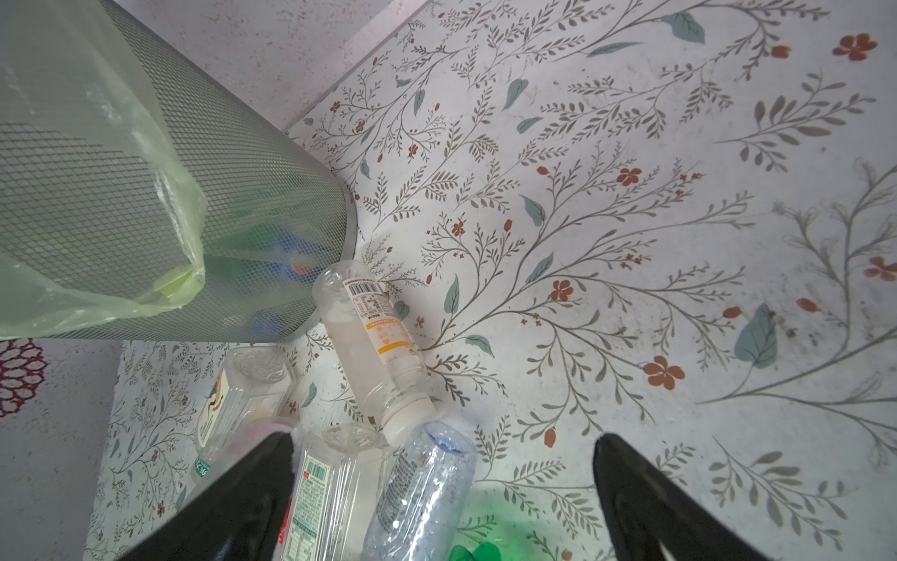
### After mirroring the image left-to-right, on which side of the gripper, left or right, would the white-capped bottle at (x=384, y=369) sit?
Right

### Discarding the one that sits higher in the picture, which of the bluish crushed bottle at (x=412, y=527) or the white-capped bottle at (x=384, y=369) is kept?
The bluish crushed bottle

